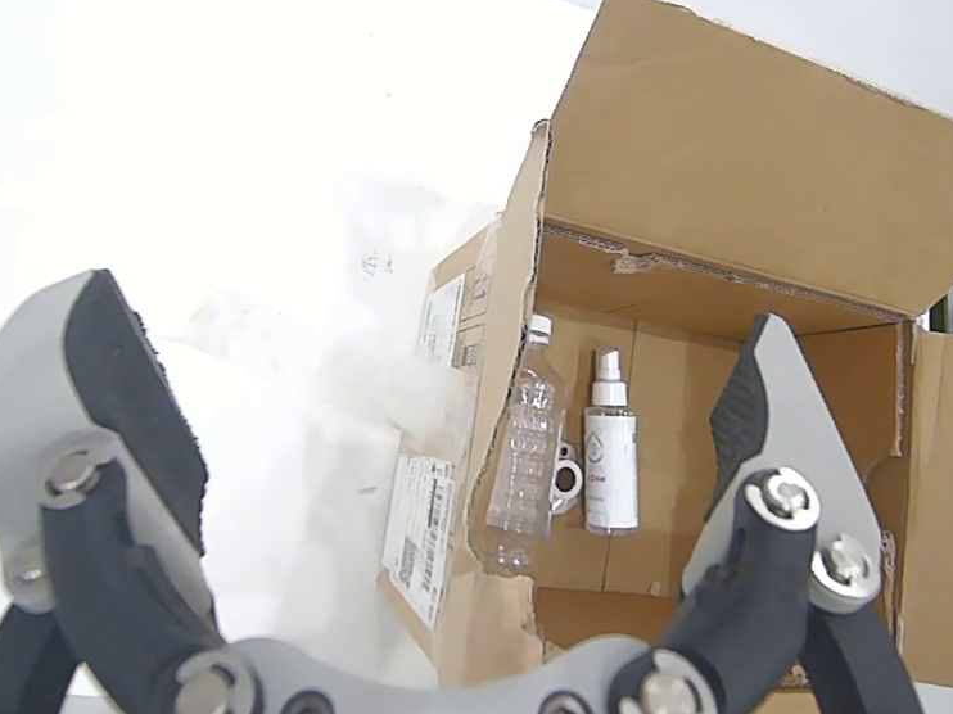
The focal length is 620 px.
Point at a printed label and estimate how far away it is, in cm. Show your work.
Location: (423, 493)
Endpoints: (410, 606), (425, 457)
Size in pixels = √((425 − 410)² + (606 − 457)²) = 150 px
True size ≈ 8.4 cm
Depth = focal length × true size / size in pixels = 620 × 8.4 / 150 = 34.7 cm
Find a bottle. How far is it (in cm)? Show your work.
Location: (612, 423)
Endpoints: (608, 349), (612, 533)
Size in pixels = √((612 − 608)² + (533 − 349)²) = 184 px
True size ≈ 13.7 cm
Depth = focal length × true size / size in pixels = 620 × 13.7 / 184 = 46.2 cm
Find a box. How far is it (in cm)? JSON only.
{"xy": [703, 182], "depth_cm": 33.1}
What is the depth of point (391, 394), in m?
0.461
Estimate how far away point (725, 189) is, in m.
0.335
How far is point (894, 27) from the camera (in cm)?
160.3
